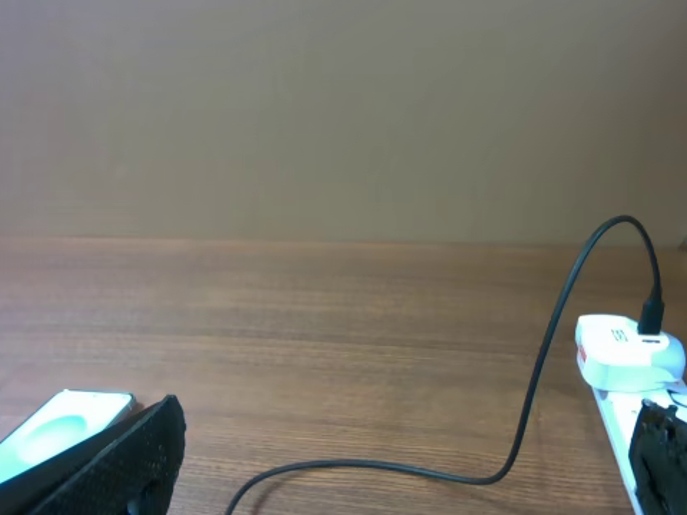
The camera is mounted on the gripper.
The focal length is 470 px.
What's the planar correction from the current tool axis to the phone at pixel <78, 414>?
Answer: 0.250 meters to the left; 0.180 meters down
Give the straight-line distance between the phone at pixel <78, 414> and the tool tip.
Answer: 0.363 meters
